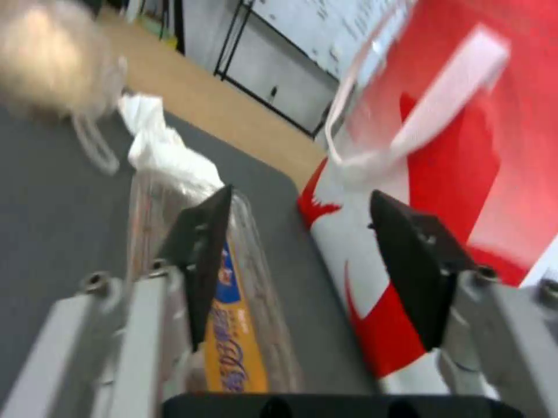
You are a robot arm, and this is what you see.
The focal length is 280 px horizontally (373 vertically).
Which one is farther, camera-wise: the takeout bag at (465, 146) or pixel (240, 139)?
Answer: Pixel (240, 139).
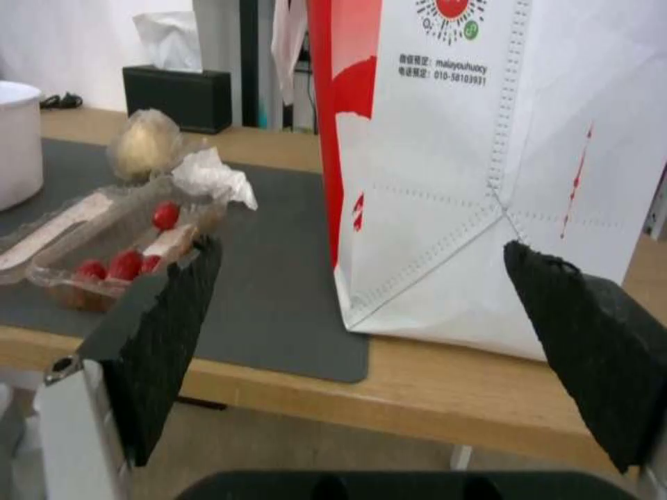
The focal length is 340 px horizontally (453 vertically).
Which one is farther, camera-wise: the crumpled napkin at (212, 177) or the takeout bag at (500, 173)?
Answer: The crumpled napkin.
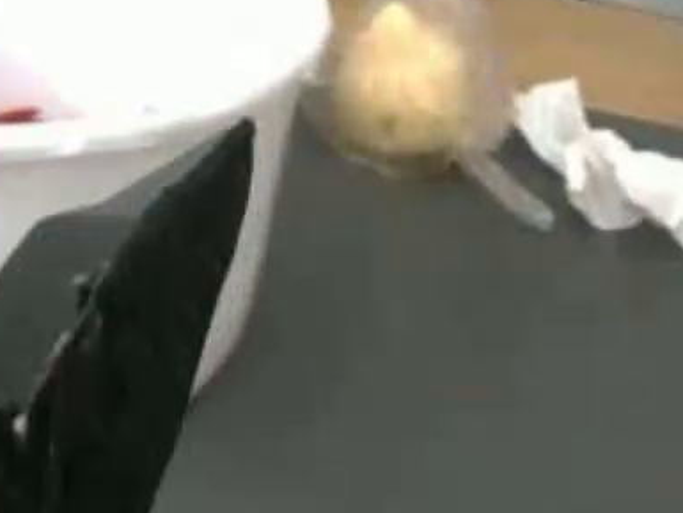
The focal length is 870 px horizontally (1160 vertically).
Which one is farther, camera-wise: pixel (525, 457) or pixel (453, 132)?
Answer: Pixel (453, 132).
